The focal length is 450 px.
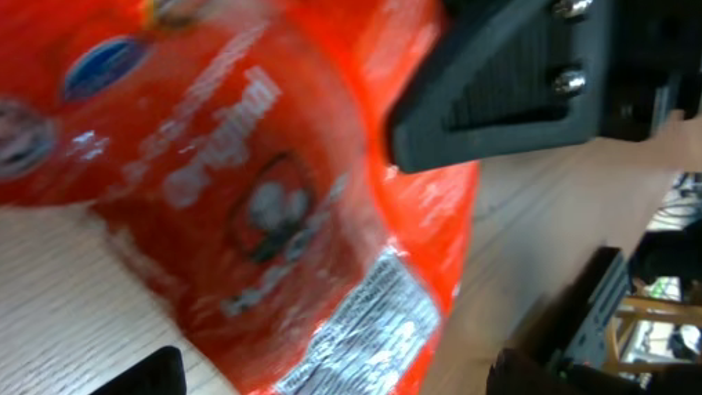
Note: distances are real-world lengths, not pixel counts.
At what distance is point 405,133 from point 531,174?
1.208ft

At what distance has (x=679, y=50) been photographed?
0.128 metres

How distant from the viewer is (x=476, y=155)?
0.390 feet

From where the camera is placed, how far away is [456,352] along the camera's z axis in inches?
14.27

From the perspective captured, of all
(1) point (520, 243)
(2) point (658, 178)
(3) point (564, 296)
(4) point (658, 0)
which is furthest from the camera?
(2) point (658, 178)

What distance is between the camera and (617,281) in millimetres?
536

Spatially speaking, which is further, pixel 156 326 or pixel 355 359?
pixel 156 326

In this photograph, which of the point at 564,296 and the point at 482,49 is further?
the point at 564,296

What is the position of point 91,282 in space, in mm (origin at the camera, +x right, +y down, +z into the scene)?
(-114, 37, 190)

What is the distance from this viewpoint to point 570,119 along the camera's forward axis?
0.430 feet

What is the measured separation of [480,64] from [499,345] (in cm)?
35.6

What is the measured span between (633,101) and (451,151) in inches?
2.41

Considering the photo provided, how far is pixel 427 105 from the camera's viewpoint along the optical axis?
0.102m

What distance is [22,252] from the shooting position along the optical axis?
17.4 cm

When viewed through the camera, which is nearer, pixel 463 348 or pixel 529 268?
pixel 463 348

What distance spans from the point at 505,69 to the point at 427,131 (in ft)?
0.095

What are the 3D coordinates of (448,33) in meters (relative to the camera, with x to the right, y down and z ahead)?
(0.023, -0.038, 0.107)

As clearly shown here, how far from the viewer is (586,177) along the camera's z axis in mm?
513

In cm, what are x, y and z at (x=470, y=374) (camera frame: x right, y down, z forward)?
(10.0, 15.0, 37.6)

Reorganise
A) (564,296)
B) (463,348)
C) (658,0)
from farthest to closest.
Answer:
(564,296) > (463,348) > (658,0)

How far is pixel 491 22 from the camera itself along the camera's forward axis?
0.106m

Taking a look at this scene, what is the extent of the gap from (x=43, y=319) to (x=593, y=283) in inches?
20.61

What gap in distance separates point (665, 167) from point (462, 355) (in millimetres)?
537
